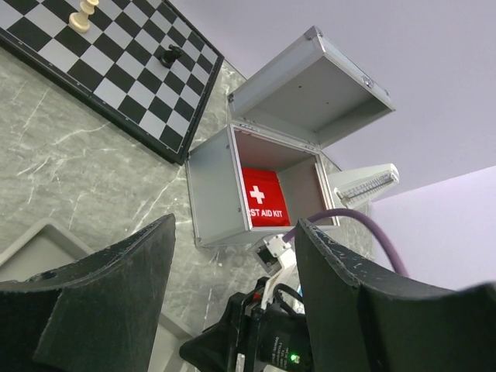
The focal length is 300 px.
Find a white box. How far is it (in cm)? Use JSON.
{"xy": [311, 97], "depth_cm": 48.8}
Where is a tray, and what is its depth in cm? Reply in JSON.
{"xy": [47, 247], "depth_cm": 32.7}
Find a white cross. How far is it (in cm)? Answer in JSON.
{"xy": [257, 194], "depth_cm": 56.2}
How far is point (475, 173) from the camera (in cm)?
88.3
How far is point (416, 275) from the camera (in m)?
0.860
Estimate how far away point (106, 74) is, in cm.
42.9
